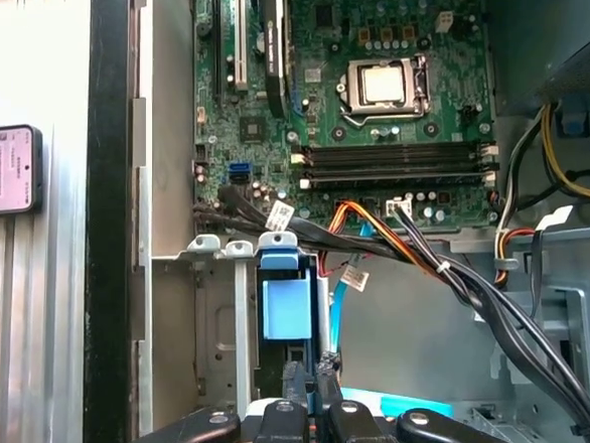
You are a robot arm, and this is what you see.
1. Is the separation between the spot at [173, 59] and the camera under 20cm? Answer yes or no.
No
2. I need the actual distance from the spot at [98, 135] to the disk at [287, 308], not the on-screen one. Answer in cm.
Roughly 11.3cm in a straight line.
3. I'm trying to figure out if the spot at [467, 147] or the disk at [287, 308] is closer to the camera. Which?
The disk at [287, 308] is closest.
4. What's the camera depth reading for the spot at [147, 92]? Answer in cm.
I'd say 18.0cm.
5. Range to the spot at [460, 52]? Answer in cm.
The depth is 33.4cm.
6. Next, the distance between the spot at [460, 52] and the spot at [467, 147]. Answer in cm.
About 8.3cm.
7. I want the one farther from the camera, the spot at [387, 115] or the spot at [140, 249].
the spot at [387, 115]
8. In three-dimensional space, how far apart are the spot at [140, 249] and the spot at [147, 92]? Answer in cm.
About 7.2cm, straight-line.
